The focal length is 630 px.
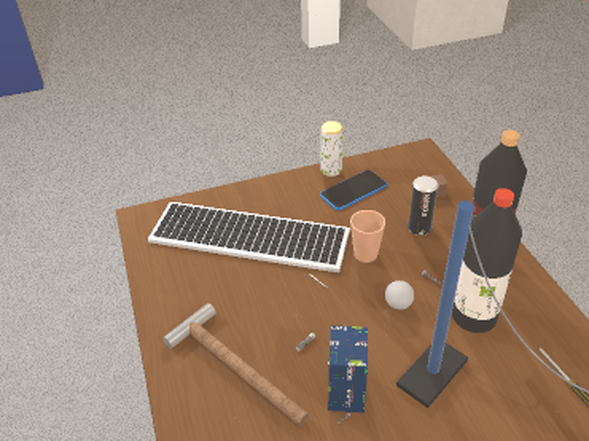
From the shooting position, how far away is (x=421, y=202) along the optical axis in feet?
4.37

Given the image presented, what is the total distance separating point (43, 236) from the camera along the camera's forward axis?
96.04 inches

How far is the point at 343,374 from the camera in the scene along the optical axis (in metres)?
1.01

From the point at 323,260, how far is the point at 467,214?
0.51m

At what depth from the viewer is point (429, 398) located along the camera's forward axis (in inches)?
42.64

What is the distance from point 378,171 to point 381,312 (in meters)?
0.45

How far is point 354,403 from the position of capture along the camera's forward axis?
106.5cm

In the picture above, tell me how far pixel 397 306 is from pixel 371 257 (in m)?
0.15

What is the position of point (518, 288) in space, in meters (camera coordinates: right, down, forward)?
(0.457, 0.140, 1.276)

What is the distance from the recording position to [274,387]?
1099mm

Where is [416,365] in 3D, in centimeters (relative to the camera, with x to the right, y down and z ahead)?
(22.0, 26.1, 113.3)

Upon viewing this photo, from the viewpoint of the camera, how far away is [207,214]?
145.2 cm

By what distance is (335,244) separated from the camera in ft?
4.47

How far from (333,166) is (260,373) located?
23.11 inches
